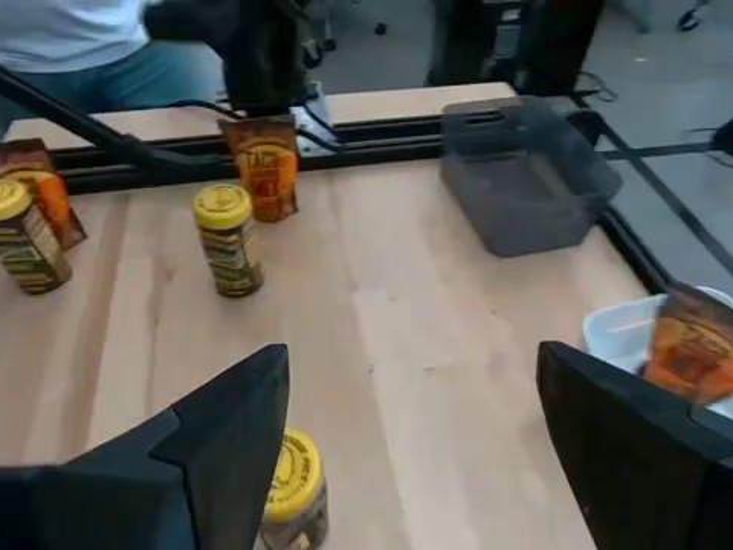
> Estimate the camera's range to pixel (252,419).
About 3.2 in.
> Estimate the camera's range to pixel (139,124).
About 27.5 in.
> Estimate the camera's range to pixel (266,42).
About 15.5 in.
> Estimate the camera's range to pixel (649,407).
About 2.9 in.
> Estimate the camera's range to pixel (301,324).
About 18.5 in.
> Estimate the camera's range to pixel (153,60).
About 29.5 in.
